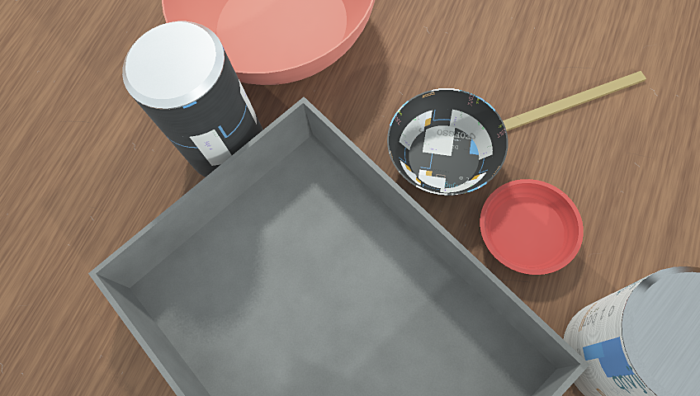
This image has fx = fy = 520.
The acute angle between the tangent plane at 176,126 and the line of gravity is 0°.
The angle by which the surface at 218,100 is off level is 90°.
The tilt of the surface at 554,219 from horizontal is 0°.
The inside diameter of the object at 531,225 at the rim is 2.6 in.
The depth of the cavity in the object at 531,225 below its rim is 0.5 in.
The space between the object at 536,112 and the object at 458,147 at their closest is 0.7 in.
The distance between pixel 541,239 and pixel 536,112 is 4.3 in.
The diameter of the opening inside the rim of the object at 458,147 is 3.4 in.
